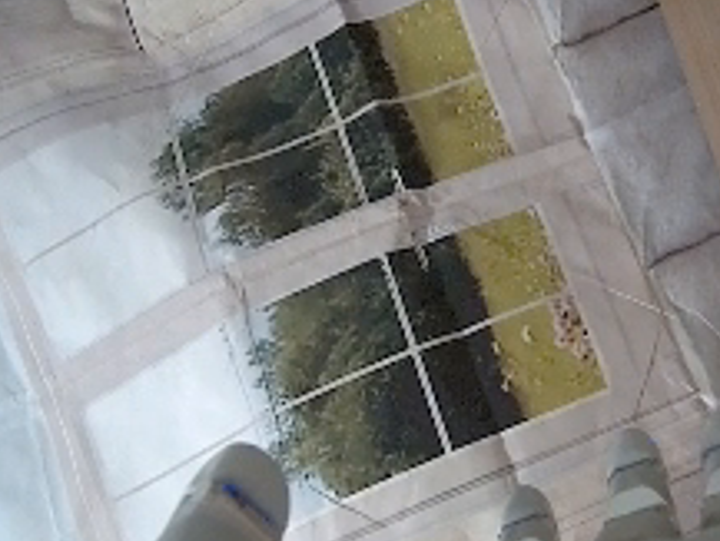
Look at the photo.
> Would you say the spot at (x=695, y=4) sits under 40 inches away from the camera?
yep
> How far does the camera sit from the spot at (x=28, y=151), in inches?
27.2 inches
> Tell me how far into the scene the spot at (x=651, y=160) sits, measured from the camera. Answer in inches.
22.1 inches
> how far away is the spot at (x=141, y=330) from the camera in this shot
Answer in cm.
62.6 centimetres
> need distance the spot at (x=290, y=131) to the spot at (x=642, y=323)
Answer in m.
0.316 metres
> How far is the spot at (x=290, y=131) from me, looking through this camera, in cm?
63.7 centimetres
